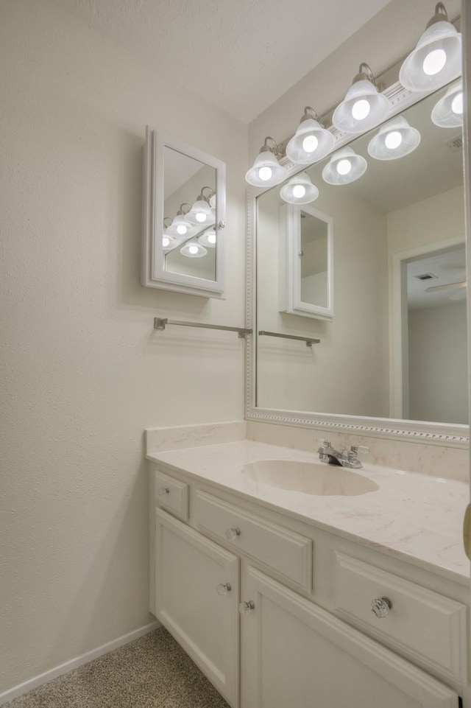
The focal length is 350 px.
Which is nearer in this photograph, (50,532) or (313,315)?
(50,532)

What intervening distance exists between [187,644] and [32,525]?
0.66 meters

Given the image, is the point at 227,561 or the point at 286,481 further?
the point at 286,481

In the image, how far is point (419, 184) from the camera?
122cm

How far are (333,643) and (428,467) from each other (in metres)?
0.60

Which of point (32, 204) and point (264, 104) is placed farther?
point (264, 104)

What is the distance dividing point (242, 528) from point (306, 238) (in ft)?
4.04

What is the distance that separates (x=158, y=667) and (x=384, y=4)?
8.33 feet

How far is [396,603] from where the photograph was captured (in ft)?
2.12

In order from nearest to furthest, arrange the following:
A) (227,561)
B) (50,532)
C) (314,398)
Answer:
1. (227,561)
2. (50,532)
3. (314,398)

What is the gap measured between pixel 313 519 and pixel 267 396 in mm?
966

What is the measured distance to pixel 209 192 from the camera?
5.34ft

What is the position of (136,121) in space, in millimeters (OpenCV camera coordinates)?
(-419, -982, 1491)

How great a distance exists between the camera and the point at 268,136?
1770 mm

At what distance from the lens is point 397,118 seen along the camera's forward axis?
4.12 ft

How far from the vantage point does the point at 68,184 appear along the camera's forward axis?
1.31 meters

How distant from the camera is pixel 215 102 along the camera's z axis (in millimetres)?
1741

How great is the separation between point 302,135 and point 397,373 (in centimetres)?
105

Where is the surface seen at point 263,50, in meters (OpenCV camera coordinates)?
(0.12, -1.27, 1.48)

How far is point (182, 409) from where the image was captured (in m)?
1.57

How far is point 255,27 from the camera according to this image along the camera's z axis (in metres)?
1.39

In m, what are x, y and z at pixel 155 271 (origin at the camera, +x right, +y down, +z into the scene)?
(-0.32, -0.33, 1.41)

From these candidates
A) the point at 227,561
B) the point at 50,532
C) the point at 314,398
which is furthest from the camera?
the point at 314,398
